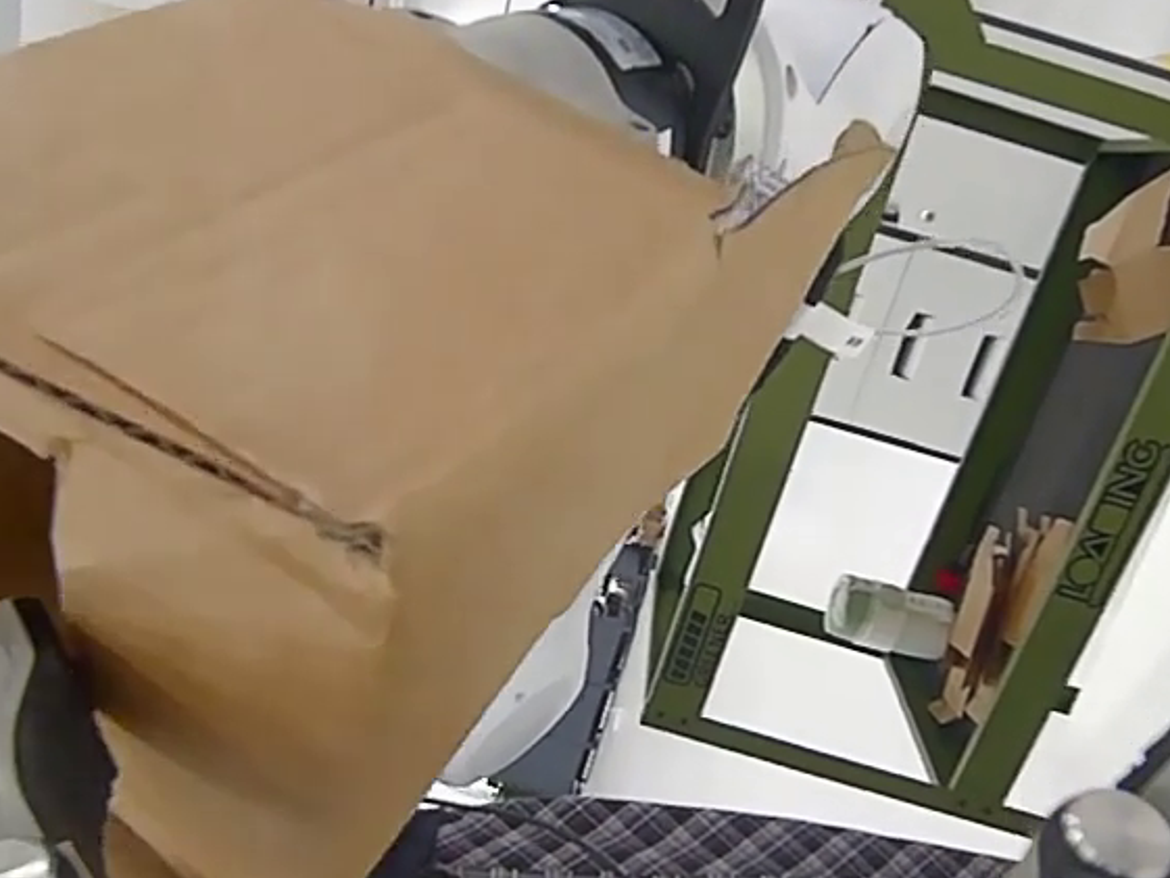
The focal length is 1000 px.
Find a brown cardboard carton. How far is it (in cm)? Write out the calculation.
Position in the image: (1146, 253)
Edges: (1140, 341), (1151, 181)
Size in pixels = sqrt((1151 - 1140)**2 + (341 - 181)**2) = 160 px
True size ~ 14.1 cm
Depth = focal length * true size / size in pixels = 1000 * 14.1 / 160 = 88.1 cm
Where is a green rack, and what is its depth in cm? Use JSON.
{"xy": [1043, 84], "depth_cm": 68.9}
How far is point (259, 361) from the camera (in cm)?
9.6
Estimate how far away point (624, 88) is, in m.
0.217
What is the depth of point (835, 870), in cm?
68.3
